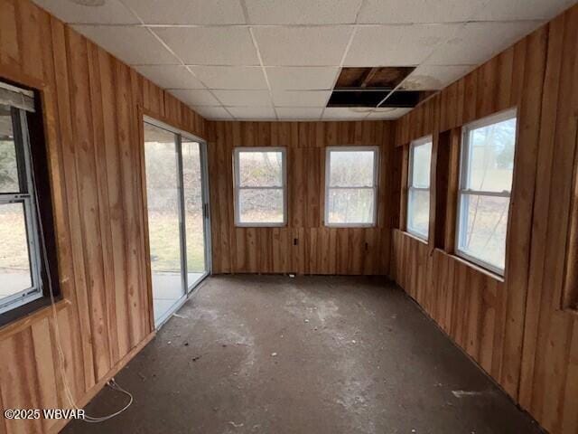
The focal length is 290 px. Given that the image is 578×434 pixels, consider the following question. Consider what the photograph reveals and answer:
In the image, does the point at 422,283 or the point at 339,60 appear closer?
the point at 339,60

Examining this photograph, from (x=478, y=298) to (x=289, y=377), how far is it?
65.9 inches

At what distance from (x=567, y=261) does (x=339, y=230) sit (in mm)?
3185

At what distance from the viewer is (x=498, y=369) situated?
7.17ft

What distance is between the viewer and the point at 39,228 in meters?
1.74

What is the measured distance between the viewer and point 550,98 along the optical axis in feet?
5.68

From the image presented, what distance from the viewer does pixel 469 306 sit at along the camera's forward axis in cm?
254

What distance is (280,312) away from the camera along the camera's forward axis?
3.46m

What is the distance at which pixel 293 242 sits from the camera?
481 centimetres

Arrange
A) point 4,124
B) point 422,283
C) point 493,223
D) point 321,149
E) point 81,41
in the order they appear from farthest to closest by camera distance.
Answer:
point 321,149, point 422,283, point 493,223, point 81,41, point 4,124

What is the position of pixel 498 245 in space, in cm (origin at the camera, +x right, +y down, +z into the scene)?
(166, 23, 231)

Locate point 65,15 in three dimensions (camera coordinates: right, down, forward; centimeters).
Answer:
(-133, -119, 173)

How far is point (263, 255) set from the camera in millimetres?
4855

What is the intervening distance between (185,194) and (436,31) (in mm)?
3100

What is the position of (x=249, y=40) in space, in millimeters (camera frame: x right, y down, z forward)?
(-273, -1225, 2018)

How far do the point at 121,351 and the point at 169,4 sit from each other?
2538 mm

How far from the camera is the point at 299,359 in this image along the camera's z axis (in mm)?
2537

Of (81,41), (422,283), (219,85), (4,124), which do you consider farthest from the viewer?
(422,283)

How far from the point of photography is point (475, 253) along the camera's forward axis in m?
2.61

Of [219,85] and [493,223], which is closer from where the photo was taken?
[493,223]

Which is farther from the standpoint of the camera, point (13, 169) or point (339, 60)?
point (339, 60)

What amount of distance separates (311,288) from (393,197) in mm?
1927

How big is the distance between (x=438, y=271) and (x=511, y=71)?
1915mm
